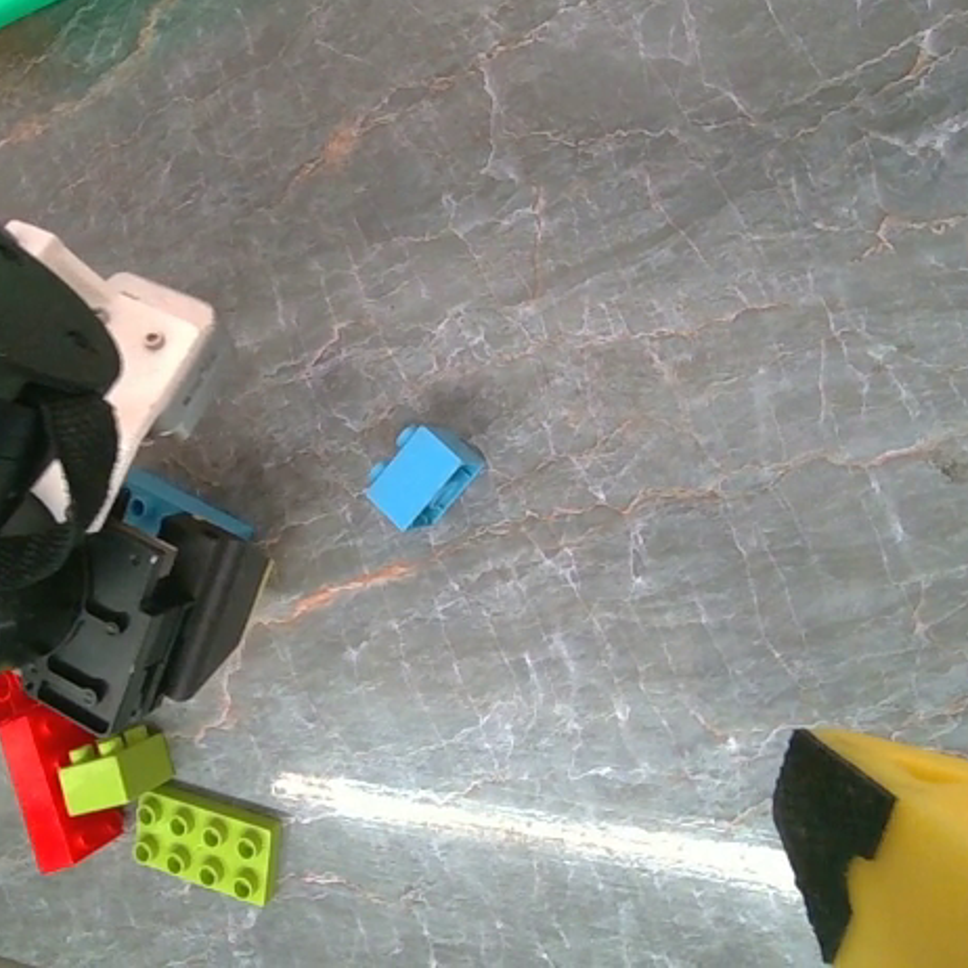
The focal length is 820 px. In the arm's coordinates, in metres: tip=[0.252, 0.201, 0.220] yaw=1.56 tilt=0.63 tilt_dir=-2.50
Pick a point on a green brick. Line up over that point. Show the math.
Green brick: at (216, 843)
Where the gripper would land: (615, 576)
Error right in the picture ≈ -0.153 m
Error up in the picture ≈ -0.112 m
Picture right, in the arm's axes = (cos(yaw), sin(yaw)) = (cos(1.56), sin(1.56)) = (0.011, 1.000)
Picture up, in the arm's axes = (-sin(yaw), cos(yaw)) = (-1.000, 0.011)
Move = error right * picture right + error up * picture up = -0.153 * (0.011, 1.000) + (-0.112) * (-1.000, 0.011) = (0.110, -0.154) m
Goal = tip + move = (0.252, 0.201) + (0.110, -0.154) = (0.362, 0.047) m
Length of the move = sqrt(0.110^2 + (-0.154)^2) = 0.189 m
Lined up to begin with (within 0.02 m)? 0.189 >= 0.02, so no
